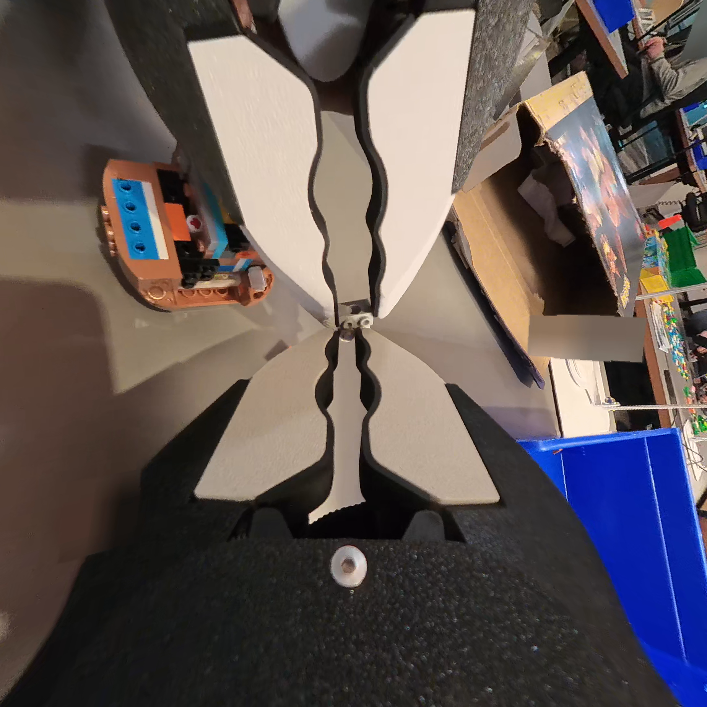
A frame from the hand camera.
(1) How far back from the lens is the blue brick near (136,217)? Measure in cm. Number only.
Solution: 11.8
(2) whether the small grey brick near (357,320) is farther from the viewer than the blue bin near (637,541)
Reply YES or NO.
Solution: NO
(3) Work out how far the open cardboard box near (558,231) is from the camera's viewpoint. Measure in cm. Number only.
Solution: 42.8
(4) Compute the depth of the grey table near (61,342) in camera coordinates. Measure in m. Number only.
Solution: 0.128
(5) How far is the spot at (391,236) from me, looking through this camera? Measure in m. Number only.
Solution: 0.104
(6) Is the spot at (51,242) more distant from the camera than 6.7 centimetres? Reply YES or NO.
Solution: YES
